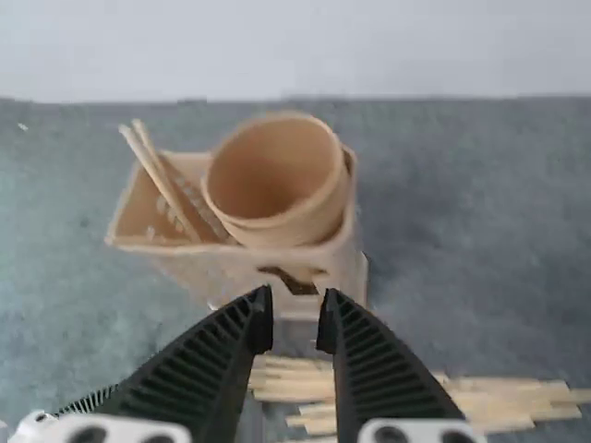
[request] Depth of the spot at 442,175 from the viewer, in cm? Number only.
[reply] 38.3
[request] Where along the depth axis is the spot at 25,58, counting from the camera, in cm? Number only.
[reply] 54.2
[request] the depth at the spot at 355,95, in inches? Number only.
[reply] 17.8
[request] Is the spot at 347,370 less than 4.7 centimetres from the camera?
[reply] No.
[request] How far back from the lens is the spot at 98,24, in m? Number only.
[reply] 0.465
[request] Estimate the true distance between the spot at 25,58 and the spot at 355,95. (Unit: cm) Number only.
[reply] 43.0
